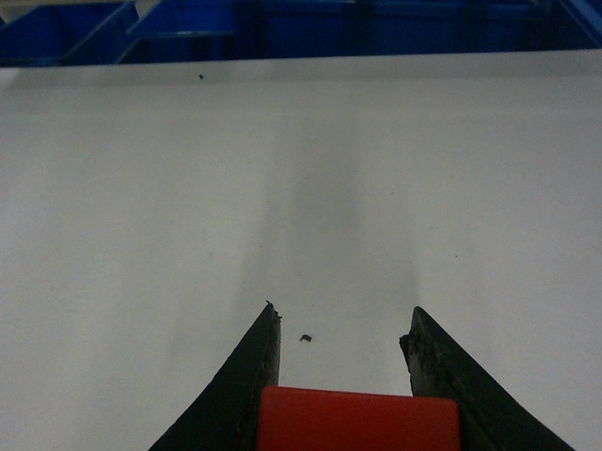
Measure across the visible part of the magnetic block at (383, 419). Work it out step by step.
Real size: about 3.5 cm
Endpoints: (260, 419), (458, 419)
Size in the image = 458 - 260 = 198 px
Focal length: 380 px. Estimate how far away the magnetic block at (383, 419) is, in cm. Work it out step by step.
Distance = focal length * real size / size in the image = 380 * 3.5 / 198 = 6.7 cm
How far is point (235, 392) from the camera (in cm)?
6.8
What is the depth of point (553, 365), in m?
0.202
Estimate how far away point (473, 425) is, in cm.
6.5
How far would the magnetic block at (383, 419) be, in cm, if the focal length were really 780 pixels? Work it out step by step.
Distance = focal length * real size / size in the image = 780 * 3.5 / 198 = 13.8 cm
